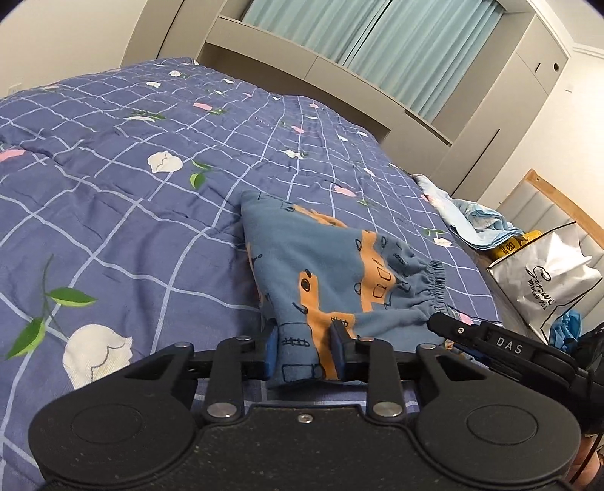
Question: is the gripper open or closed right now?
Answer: open, at least partway

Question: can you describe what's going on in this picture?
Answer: a black gripper is reaching over a bed, with a folded piece of blue clothing with orange animal prints right at its fingers. the bedding is purple-blue with a white grid and flowers. behind it there are pale built-in cabinets and light teal curtains, and a white bag sits off to the right.

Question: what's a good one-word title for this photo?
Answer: laundry

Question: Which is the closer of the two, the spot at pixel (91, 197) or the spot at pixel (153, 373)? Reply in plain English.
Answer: The spot at pixel (153, 373) is nearer.

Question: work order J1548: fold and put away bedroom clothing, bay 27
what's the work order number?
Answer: J1548

